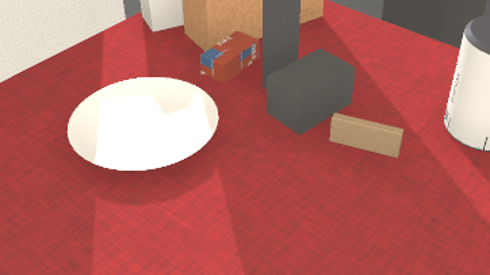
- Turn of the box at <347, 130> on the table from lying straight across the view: 23 deg
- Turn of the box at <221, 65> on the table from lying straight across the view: 52 deg
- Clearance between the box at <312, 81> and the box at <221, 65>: 6.7 centimetres
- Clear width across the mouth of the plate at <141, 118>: 13.7 centimetres
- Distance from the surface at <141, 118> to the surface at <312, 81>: 17.1 centimetres
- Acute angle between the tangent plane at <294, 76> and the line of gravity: 90 deg
